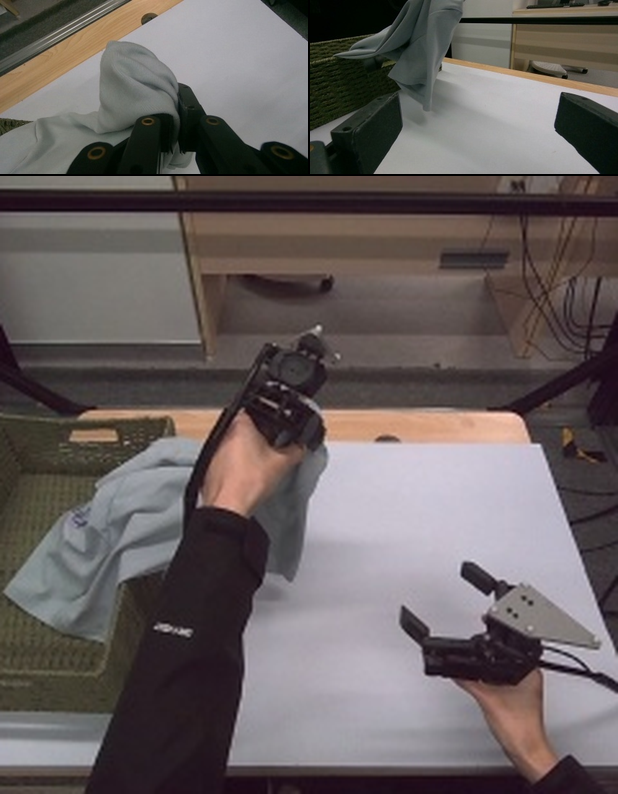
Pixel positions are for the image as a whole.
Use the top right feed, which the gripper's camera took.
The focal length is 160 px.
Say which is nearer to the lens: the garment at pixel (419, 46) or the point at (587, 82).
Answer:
garment at pixel (419, 46)
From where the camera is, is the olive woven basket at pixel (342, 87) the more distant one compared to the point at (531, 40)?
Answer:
no
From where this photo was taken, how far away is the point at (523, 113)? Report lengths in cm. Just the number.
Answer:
30.2
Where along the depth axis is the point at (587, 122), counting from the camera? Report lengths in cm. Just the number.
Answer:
7.3
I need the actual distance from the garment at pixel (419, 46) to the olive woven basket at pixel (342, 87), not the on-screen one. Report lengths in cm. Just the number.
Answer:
18.2
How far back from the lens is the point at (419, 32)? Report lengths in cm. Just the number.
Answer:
29.2
